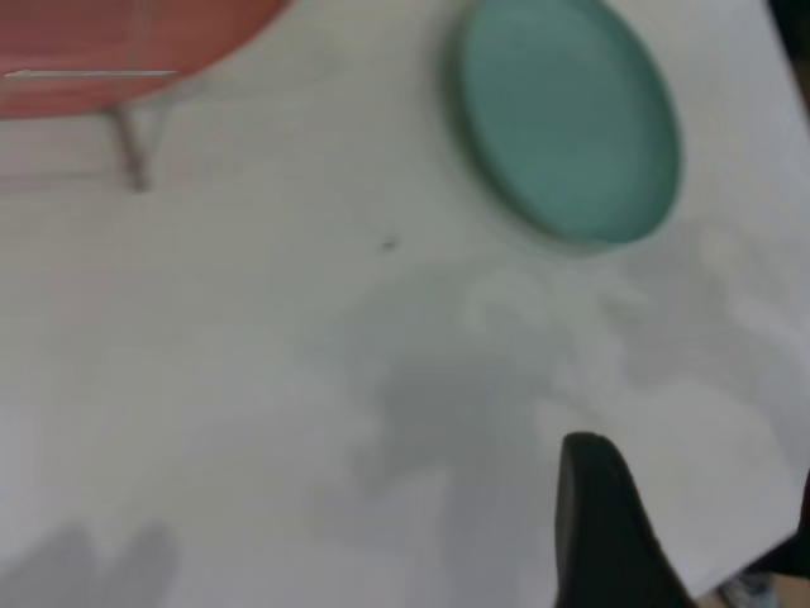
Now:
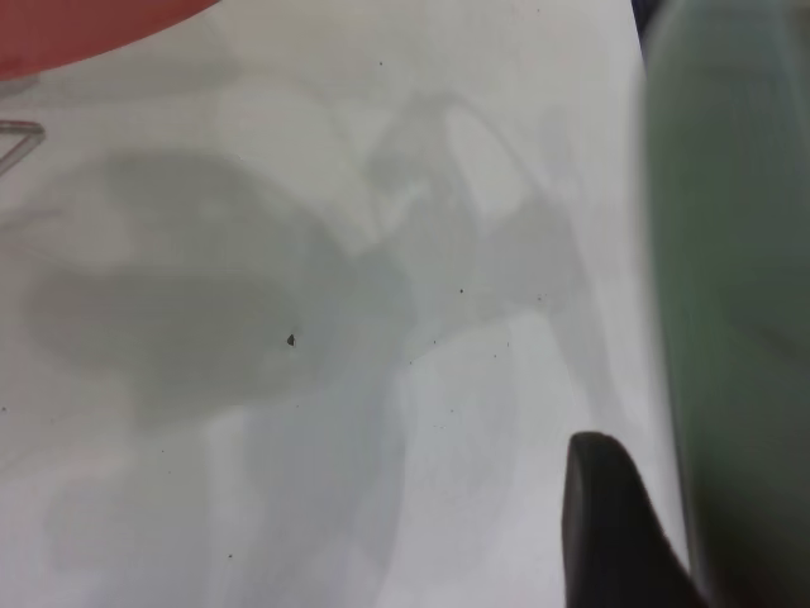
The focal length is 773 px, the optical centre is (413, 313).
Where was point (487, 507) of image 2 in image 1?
[585, 390]
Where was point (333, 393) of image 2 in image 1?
[431, 292]
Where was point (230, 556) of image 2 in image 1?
[356, 391]
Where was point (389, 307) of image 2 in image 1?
[478, 233]
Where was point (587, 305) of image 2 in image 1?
[696, 235]
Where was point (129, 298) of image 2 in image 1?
[276, 224]
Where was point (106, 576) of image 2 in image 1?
[272, 390]
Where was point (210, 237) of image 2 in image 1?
[329, 186]
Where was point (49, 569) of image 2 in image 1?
[236, 379]
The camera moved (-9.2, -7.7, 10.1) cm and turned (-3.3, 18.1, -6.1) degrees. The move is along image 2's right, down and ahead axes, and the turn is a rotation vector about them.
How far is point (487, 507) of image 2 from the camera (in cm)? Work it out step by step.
Match in image 1: (585, 390)
Lens distortion: small
With the camera's turn undone = (585, 390) rotated by (3.3, -18.1, 6.1) degrees = (331, 349)
Parallax in y = 349 - 507 = -158 px
Pixels from centre = 349 - 313 = 36 px
Depth = (focal length * move down - pixels from centre * move ahead) / parallax = (773 * (-7.7) - 36 * 10.1) / (-158) = (-5952.1 - 363.6) / (-158) = -6315.7 / (-158) = 40.0 cm
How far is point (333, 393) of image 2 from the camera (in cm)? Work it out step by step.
Match in image 1: (431, 292)
Lens distortion: small
With the camera's turn undone = (431, 292) rotated by (3.3, -18.1, 6.1) degrees = (185, 234)
Parallax in y = 234 - 393 = -159 px
Pixels from centre = 234 - 313 = -79 px
Depth = (focal length * move down - pixels from centre * move ahead) / parallax = (773 * (-7.7) - (-79) * 10.1) / (-159) = (-5952.1 - (-797.9)) / (-159) = -5154.2 / (-159) = 32.4 cm
